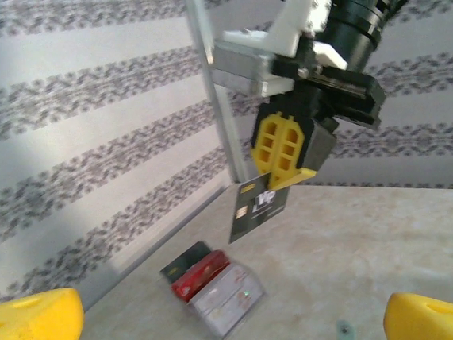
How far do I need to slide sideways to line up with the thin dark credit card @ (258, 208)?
Roughly 21 millimeters to the right for the thin dark credit card @ (258, 208).
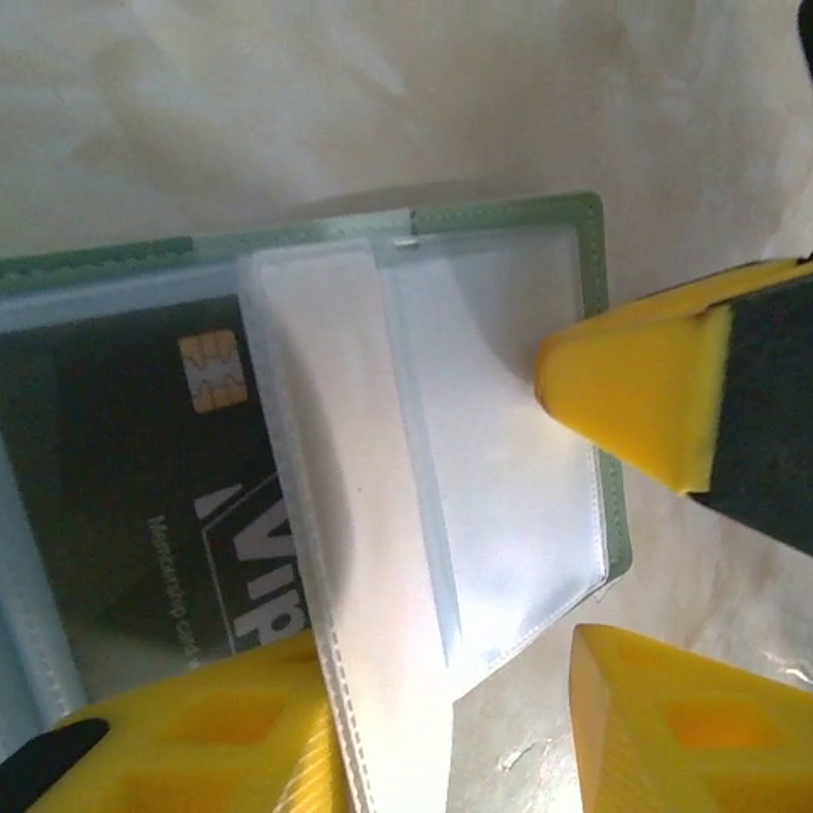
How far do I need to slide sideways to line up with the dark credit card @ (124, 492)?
Roughly 47 millimeters to the left for the dark credit card @ (124, 492).
